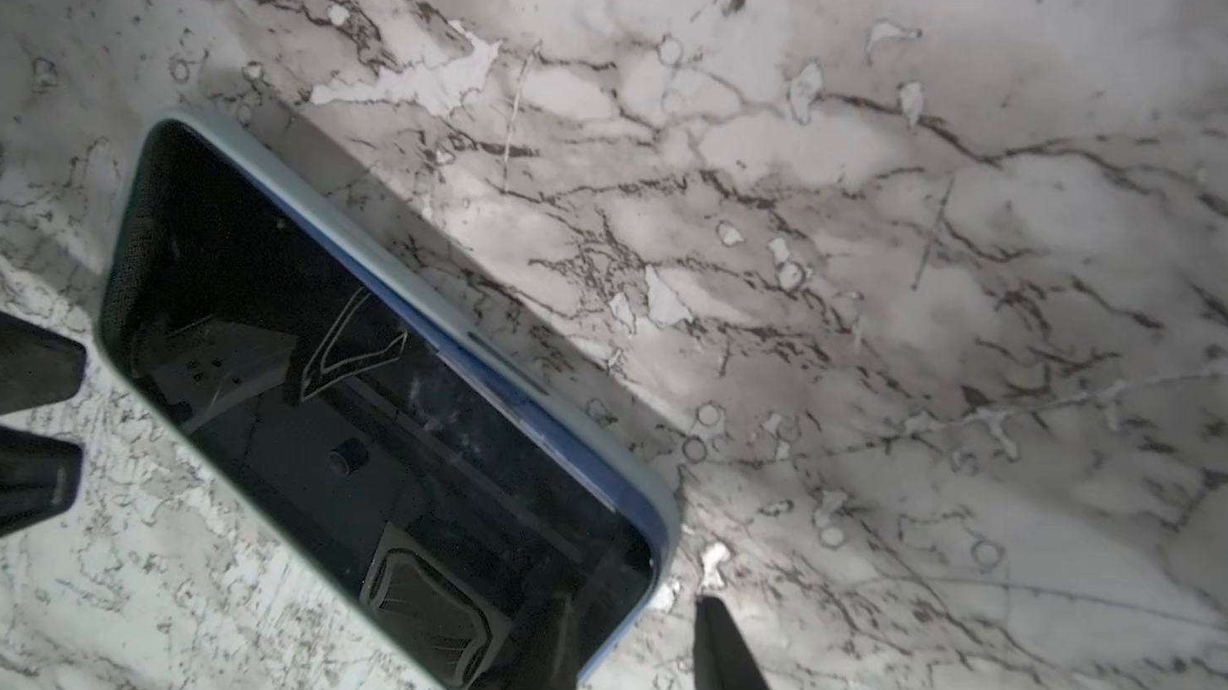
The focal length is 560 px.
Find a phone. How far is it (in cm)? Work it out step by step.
Pixel: (461, 499)
Edge pixels: (122, 217), (616, 637)
Apparent size = sqrt((616 - 122)^2 + (637 - 217)^2) = 648 px
True size ≈ 15.2 cm
Distance from the camera = focal length * true size / apparent size = 560 * 15.2 / 648 = 13.1 cm
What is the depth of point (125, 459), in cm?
16.4
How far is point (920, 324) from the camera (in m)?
0.107
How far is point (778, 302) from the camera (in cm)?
11.2
